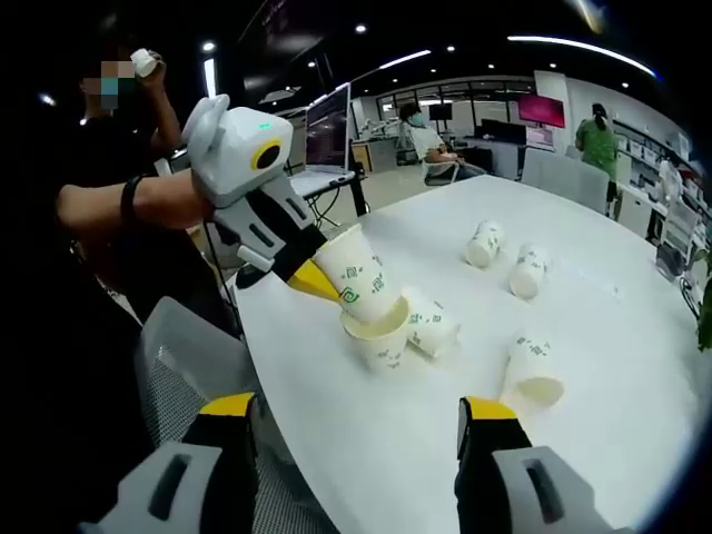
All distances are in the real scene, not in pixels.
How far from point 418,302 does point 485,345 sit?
0.382ft

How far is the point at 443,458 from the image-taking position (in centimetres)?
18.1

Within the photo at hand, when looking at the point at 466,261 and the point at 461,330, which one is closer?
the point at 461,330

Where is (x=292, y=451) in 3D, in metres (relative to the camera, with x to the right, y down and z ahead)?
(-0.075, 0.192, 0.215)

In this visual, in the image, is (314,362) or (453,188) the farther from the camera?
(453,188)

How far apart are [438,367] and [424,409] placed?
0.061 metres

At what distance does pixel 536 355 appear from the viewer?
0.185 m

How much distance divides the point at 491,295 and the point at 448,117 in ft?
13.983

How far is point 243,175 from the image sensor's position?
14.1 centimetres

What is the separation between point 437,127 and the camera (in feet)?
13.631

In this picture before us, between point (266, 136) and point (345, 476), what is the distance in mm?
312

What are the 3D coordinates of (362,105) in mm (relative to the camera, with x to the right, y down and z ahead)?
(147, -4812, 4897)

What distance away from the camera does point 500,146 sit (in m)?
2.869

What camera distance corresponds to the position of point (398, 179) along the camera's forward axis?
3892 millimetres

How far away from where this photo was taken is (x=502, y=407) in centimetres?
8.0

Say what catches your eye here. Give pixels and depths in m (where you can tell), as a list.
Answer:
- grey mesh chair (185, 356)
- upright cup (381, 343): 0.230 m

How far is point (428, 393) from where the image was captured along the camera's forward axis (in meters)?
0.249

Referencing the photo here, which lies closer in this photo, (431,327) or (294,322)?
(431,327)
